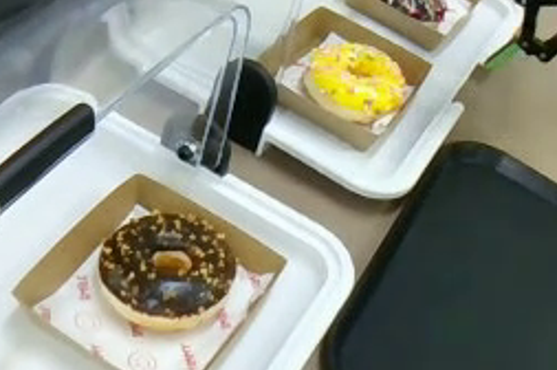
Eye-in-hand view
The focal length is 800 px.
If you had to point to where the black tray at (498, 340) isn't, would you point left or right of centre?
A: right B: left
B: left

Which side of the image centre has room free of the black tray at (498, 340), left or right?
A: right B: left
B: left

